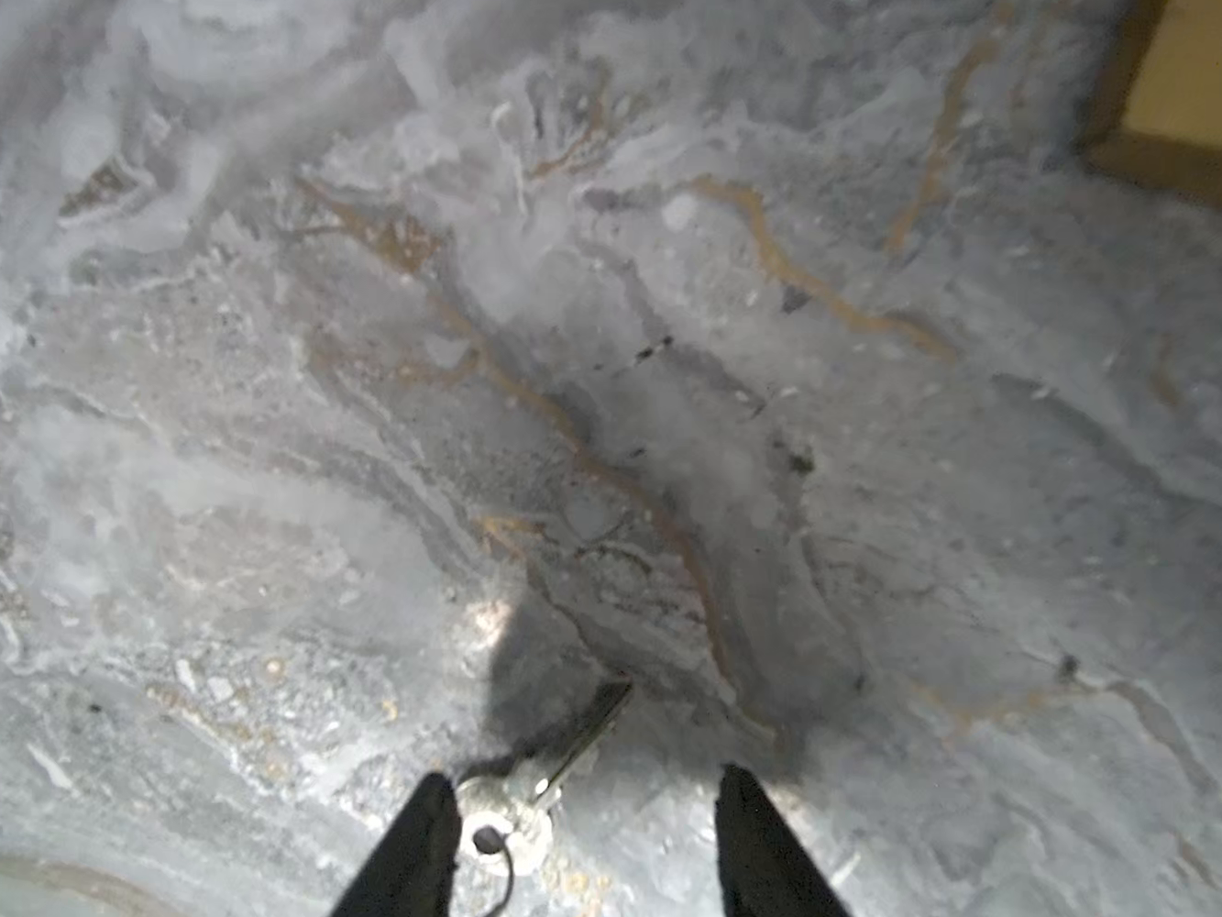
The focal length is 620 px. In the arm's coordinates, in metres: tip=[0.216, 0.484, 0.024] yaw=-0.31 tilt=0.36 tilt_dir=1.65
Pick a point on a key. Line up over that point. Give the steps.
Key: at (513, 833)
Spot straight below the gripper: (591, 752)
Gap right in the picture ~ -0.015 m
Gap up in the picture ~ -0.016 m
Picture right, in the arm's axes = (cos(yaw), sin(yaw)) = (cos(-0.31), sin(-0.31)) = (0.952, -0.305)
Picture up, in the arm's axes = (-sin(yaw), cos(yaw)) = (0.305, 0.952)
Move = gap right * picture right + gap up * picture up = -0.015 * (0.952, -0.305) + (-0.016) * (0.305, 0.952) = (-0.019, -0.011) m
Goal = tip + move = (0.216, 0.484) + (-0.019, -0.011) = (0.197, 0.473) m
Distance to move = sqrt((-0.019)**2 + (-0.011)**2) = 0.022 m
Lined up before moving (within 0.02 m)? 0.022 >= 0.02, so no
